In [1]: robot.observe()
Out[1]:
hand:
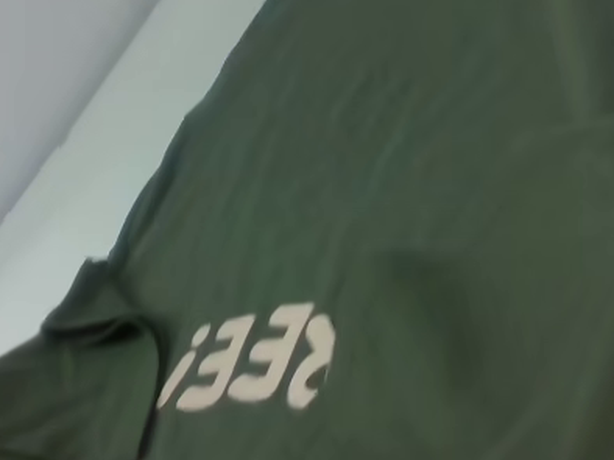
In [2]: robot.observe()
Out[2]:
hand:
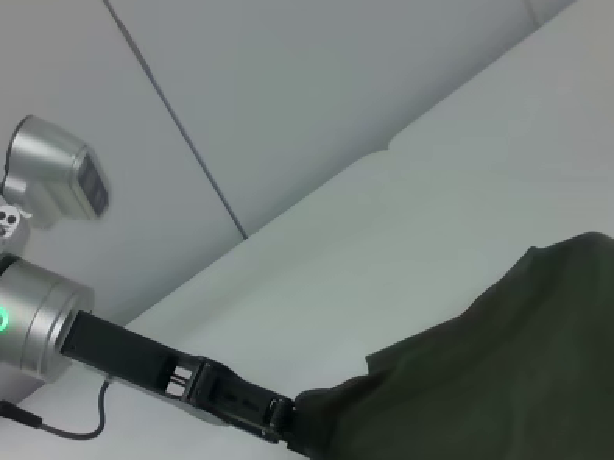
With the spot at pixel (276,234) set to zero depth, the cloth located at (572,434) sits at -402 millimetres.
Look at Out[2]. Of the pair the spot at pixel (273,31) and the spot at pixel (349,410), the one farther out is the spot at pixel (273,31).
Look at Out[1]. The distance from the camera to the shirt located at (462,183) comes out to 430 millimetres.
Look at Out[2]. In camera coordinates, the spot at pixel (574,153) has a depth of 708 millimetres.
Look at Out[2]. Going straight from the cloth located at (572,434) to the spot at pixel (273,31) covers 523 millimetres.
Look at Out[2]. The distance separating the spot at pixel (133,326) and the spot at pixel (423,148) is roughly 308 millimetres.
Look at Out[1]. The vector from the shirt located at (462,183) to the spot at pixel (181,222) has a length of 244 millimetres.
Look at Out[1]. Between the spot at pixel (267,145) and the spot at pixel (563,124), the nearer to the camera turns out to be the spot at pixel (563,124).
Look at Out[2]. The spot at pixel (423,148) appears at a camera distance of 864 millimetres.
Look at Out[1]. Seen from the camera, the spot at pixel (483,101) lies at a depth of 463 millimetres.
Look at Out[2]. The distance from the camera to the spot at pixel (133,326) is 843 millimetres.
